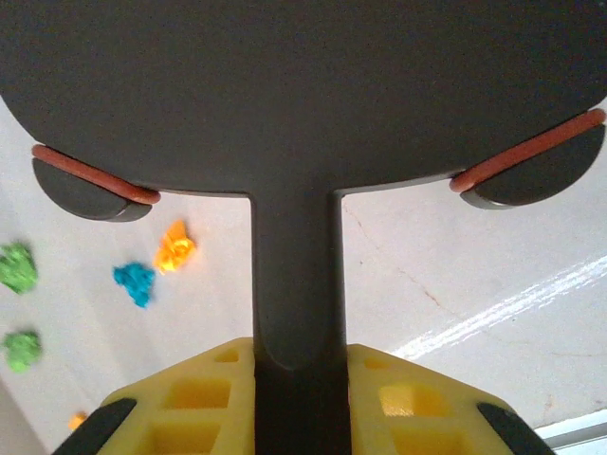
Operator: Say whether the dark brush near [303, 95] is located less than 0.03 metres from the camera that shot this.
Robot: no
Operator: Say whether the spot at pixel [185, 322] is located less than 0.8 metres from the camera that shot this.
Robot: yes
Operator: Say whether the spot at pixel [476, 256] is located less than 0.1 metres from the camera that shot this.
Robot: no
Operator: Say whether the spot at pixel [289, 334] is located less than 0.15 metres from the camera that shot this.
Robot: yes
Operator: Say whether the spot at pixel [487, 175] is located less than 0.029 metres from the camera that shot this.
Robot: no
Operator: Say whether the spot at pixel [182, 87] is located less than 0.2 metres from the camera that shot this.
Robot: yes
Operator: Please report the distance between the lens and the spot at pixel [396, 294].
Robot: It's about 0.285 metres away.
